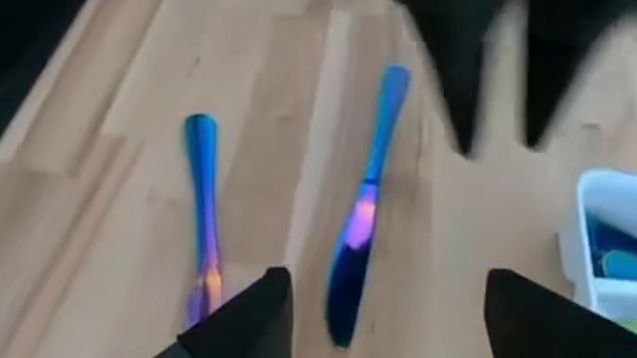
the spot at pixel column 496, row 172 camera depth (centimetres) = 39
measured distance the spot at pixel column 199, row 313 to the spot at pixel column 470, row 259 (centimetres) = 16
depth reading for the spot at pixel column 42, row 268 (centimetres) = 31
distance camera to the spot at pixel column 470, row 259 (centimetres) = 35
farther one between the spot at pixel column 46, row 145 and the spot at pixel column 448, row 9 = spot at pixel column 46, row 145
distance from camera to the spot at pixel column 237, row 63 (centimetres) = 42
straight-line distance the spot at pixel column 448, row 9 to the spot at pixel column 496, row 172 (centimetres) = 21
